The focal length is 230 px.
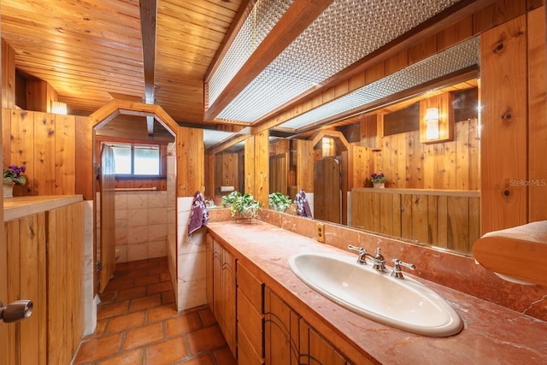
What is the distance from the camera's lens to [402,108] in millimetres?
1276

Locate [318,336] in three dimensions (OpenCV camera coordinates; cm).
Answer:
(16, 55, 80)

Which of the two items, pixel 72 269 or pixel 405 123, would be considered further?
pixel 72 269

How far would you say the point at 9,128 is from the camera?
1.70 meters

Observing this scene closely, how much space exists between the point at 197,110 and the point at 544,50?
296cm

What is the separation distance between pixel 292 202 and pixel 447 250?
129cm

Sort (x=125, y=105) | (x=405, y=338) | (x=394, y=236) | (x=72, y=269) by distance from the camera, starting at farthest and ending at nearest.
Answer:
1. (x=125, y=105)
2. (x=72, y=269)
3. (x=394, y=236)
4. (x=405, y=338)

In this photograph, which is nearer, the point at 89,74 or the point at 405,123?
the point at 405,123

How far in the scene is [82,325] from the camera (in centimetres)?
185

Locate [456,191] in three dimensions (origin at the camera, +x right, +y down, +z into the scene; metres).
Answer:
(0.83, 0.04, 1.02)

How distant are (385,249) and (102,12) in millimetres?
2131

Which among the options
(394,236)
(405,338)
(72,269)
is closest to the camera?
(405,338)

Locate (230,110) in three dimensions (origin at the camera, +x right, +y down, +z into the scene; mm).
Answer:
(-397, -661, 2074)

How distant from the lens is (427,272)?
40.5 inches

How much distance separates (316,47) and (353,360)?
4.31ft

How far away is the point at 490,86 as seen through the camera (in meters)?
0.84

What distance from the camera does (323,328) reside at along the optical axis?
2.54ft

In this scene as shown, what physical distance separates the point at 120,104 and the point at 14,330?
5.67ft

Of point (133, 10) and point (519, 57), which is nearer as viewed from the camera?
point (519, 57)

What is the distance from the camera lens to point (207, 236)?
2.32 m

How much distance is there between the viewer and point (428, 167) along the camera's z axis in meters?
1.14

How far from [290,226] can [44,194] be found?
1.99 meters

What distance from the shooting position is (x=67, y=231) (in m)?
1.53
